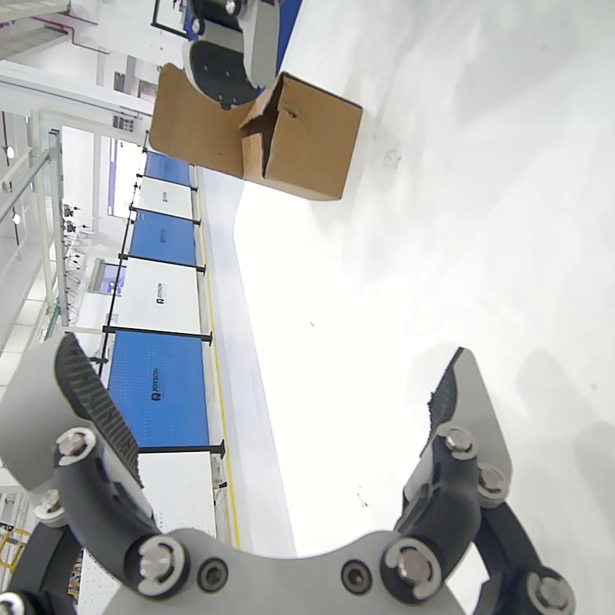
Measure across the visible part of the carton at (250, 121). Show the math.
Physical size ~ 19.6 cm
Edge pixels: (157, 94), (352, 152)
Apparent size = sqrt((352 - 157)**2 + (152 - 94)**2) = 203 px
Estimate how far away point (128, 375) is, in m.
3.271
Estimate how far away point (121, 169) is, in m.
6.582
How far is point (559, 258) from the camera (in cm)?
14.7
